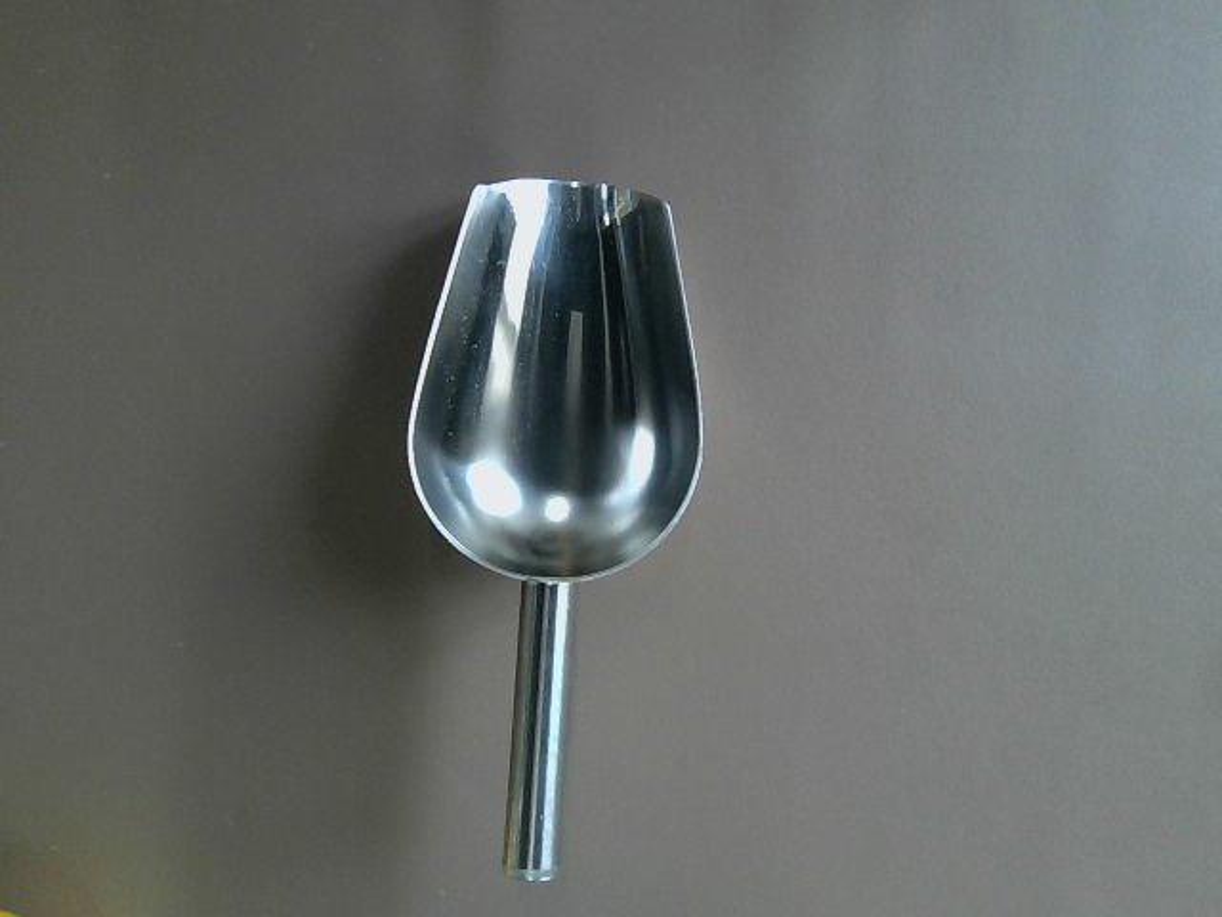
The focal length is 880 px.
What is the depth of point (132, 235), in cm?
32.4
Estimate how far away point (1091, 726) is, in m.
0.339
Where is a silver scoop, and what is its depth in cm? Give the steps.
Position in the image: (554, 430)
Opposite edges: (419, 495), (647, 552)
Size in pixels = sqrt((647 - 419)^2 + (552 - 495)^2) = 235 px
Actual size ≈ 7.4 cm
Depth = focal length * actual size / size in pixels = 880 * 7.4 / 235 = 27.7 cm
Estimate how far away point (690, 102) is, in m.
0.327
